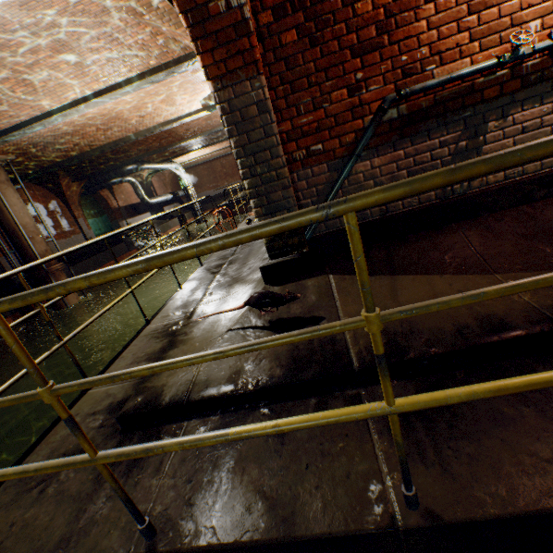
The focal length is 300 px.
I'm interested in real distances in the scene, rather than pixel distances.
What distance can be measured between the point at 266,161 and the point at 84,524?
2.82 meters

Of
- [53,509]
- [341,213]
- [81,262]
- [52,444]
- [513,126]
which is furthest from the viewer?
[81,262]

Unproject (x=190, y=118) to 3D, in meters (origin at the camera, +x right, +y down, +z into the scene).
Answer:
(-3.53, -6.44, 12.16)

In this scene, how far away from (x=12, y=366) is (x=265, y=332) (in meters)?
13.6

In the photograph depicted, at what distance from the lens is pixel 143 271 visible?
926 mm

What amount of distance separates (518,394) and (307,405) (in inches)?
45.8

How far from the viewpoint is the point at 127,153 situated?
54.6ft

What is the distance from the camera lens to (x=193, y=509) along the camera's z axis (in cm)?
151

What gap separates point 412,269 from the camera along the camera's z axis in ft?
8.68

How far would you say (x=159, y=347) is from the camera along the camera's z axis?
3.40m

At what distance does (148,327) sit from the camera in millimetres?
4062

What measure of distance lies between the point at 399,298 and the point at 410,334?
0.45 m

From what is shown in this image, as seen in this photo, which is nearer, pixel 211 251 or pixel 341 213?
pixel 341 213

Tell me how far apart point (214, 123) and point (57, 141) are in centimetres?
748

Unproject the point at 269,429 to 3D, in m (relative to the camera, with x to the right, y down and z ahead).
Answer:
(-0.03, 0.59, 1.13)

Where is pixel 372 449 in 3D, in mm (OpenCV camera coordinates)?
(496, 897, 1523)

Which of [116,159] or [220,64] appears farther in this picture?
[116,159]

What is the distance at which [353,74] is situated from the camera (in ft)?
8.48

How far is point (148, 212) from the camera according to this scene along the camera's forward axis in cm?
2797

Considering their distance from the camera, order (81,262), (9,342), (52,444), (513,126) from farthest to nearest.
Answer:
(81,262) → (513,126) → (52,444) → (9,342)

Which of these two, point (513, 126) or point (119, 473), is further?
point (513, 126)

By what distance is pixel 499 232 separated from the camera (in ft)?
8.62

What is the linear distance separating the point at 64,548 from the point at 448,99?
4095 mm
